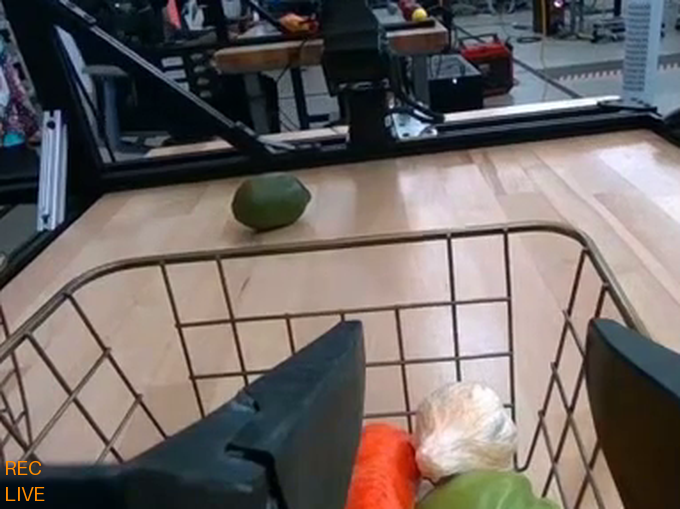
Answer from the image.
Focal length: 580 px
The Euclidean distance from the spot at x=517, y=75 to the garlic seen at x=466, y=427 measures 383.9 cm.
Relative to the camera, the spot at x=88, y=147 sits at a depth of 77.0 cm.
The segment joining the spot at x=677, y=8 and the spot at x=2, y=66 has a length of 489.0 cm.
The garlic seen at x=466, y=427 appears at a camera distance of 21.8 cm.
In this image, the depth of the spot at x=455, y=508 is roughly 19.9 cm.
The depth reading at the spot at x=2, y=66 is 401.6 cm.
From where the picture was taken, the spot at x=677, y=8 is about 425.9 cm away.
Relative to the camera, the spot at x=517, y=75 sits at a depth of 367.0 cm.
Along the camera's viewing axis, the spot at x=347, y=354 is 8.8 cm out.
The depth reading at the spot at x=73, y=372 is 42.6 cm.
